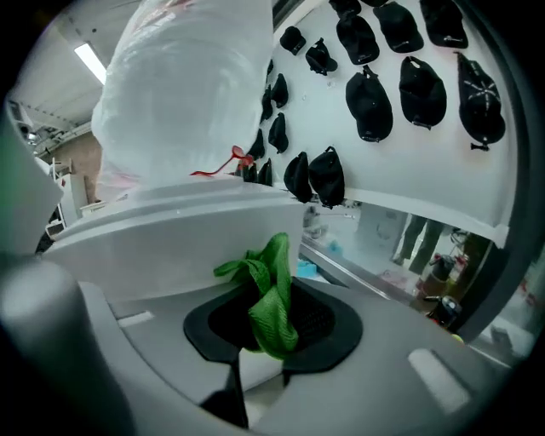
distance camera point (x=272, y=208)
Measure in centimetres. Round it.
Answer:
11
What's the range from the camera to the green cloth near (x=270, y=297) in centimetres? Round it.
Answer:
8
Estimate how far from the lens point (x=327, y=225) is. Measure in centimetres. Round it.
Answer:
76
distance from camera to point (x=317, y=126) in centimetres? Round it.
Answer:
52
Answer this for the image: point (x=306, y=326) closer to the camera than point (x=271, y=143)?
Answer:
Yep.
